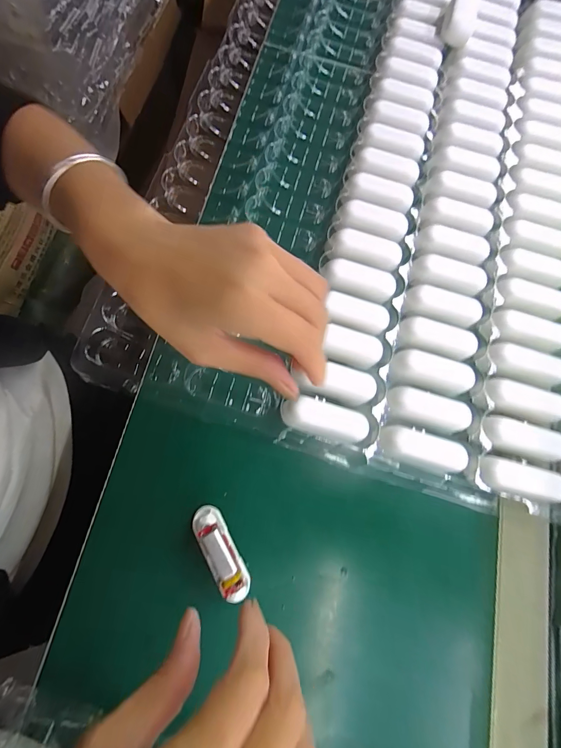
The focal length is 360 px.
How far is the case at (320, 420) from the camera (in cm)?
27.2
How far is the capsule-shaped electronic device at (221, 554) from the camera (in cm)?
24.6
